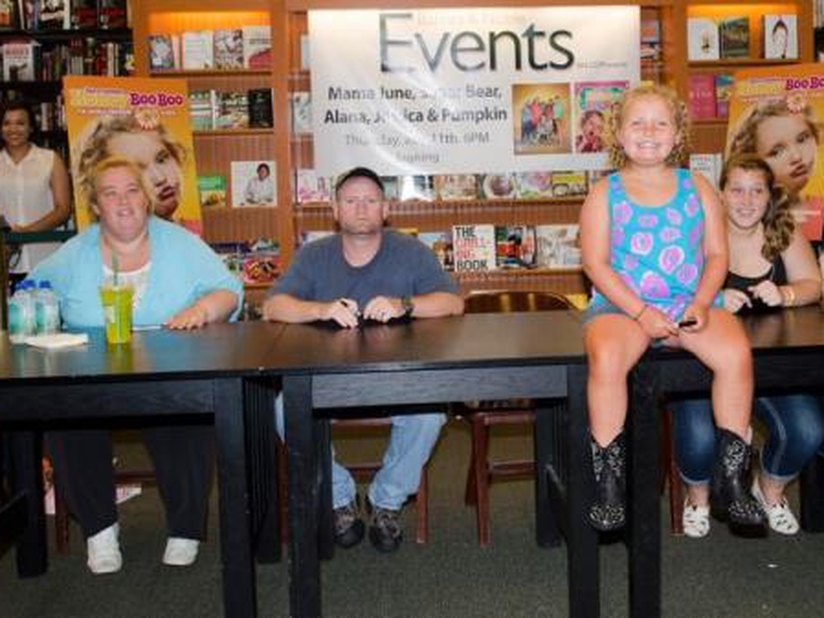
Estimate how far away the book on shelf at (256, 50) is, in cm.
584.8
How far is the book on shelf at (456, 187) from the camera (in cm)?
593.4
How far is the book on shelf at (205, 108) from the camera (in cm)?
590.6
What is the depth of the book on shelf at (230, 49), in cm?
584.8
